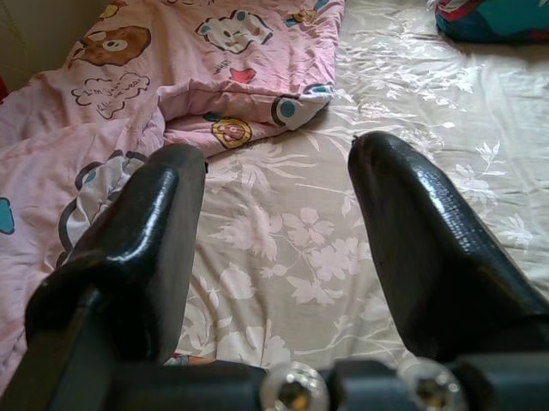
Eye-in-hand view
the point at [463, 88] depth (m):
0.757
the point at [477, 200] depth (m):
0.550
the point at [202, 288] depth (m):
0.436
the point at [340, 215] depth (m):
0.523
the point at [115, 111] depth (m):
0.625
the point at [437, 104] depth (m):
0.719
